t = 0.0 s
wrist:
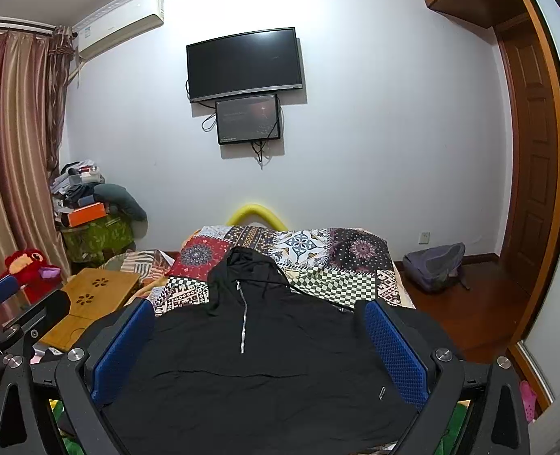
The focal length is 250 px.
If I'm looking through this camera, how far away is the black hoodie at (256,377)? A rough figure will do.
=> ~0.4 m
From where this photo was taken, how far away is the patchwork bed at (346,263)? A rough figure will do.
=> ~0.8 m
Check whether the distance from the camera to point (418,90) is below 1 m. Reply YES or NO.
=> NO
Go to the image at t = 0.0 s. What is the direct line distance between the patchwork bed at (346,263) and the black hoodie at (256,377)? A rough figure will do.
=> ~0.5 m
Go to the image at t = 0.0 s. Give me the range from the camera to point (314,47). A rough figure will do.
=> ~1.3 m
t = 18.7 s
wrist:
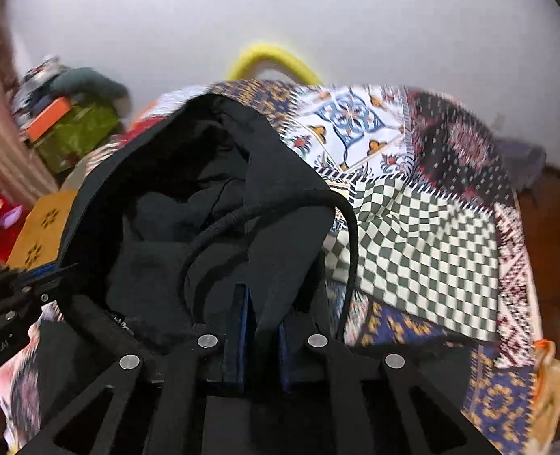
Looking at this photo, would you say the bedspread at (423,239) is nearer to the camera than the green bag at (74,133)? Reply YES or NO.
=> YES
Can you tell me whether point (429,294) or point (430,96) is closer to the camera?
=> point (429,294)
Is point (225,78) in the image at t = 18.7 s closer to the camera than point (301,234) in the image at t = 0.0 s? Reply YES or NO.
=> NO
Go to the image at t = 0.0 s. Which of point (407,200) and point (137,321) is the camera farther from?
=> point (407,200)
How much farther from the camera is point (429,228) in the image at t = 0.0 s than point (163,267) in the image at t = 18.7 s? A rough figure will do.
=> 1.4 m
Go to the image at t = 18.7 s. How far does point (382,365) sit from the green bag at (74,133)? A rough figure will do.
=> ~1.5 m
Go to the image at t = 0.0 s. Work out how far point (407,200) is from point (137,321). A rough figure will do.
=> ~1.7 m
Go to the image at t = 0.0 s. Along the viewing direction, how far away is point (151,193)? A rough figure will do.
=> ~1.6 m
